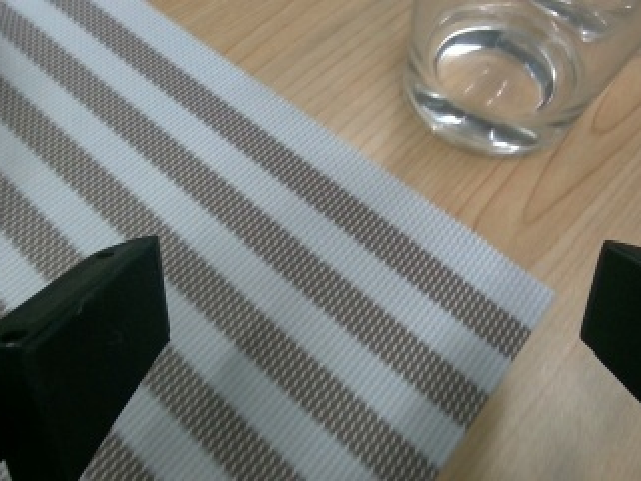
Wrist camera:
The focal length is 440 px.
<question>Distance of point (609, 329) from the lens? [centimetres] A rough figure will do.</question>
<answer>8 cm</answer>
<question>Verify: point (187, 119) has smaller depth from the camera than point (333, 447). Reply YES or NO.</question>
<answer>NO</answer>
<question>Give me the range from the camera to point (147, 393). [centimetres] A rough figure will do.</question>
<answer>11 cm</answer>
